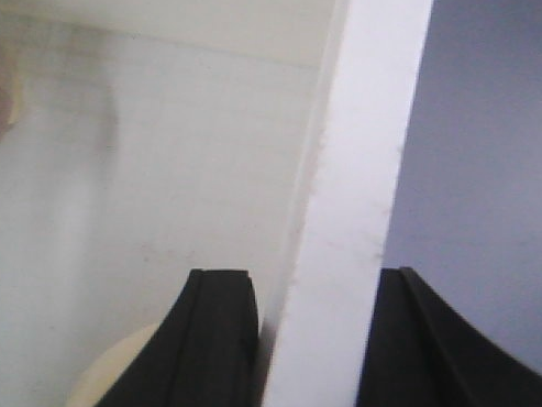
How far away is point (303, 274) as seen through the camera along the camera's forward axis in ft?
0.297

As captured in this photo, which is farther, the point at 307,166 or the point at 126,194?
the point at 126,194

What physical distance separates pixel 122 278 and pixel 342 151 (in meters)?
0.263

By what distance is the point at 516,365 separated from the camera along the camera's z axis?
81 mm

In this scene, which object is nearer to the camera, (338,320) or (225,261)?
(338,320)

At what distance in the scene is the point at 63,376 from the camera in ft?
1.064

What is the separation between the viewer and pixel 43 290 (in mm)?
334

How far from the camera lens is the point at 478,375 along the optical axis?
0.254 feet

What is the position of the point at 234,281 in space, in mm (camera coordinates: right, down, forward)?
(-7, 15, 111)

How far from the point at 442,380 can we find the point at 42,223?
30.4 cm

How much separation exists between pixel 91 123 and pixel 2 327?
129mm

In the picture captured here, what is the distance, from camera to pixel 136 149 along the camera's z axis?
1.113 feet

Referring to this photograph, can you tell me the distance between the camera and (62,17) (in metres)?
0.342

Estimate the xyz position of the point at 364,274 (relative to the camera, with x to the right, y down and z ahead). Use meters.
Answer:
(0.015, 0.012, 0.090)

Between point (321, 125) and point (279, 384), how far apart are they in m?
0.044

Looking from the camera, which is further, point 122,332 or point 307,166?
point 122,332

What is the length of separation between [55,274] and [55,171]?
6.2cm

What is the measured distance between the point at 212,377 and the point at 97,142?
28.5 centimetres

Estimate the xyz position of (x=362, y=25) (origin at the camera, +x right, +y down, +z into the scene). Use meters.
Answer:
(0.017, -0.032, 0.096)

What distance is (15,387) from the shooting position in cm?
32.7

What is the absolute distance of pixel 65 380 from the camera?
324 millimetres
